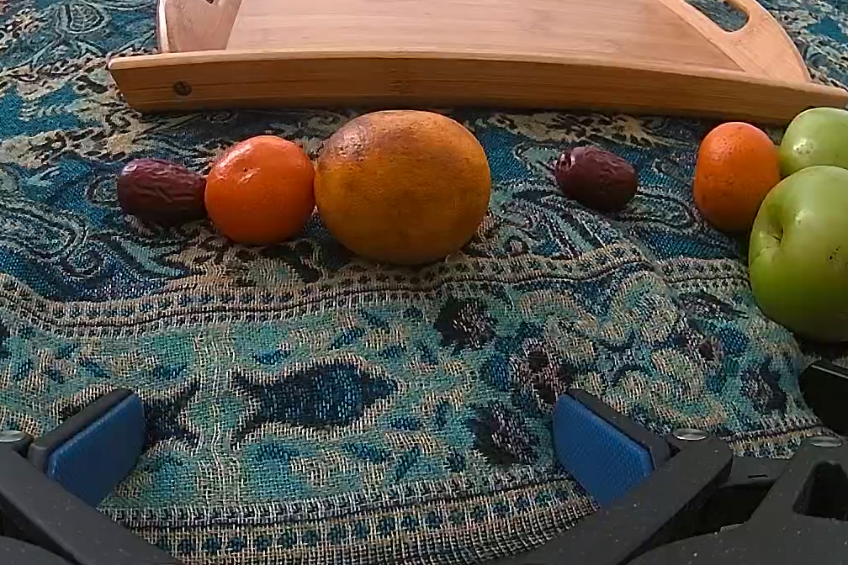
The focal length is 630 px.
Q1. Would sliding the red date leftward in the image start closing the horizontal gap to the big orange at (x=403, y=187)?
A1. No

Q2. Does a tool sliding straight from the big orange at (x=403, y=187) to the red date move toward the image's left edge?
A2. Yes

